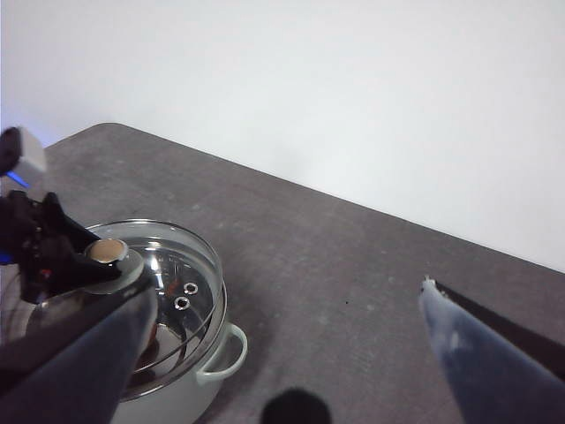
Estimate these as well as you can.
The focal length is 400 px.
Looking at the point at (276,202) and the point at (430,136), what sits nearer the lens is the point at (430,136).
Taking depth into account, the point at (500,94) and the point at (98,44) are 87.9 cm apart.
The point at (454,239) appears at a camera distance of 84.1 cm.
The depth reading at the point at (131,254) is 45.8 cm.
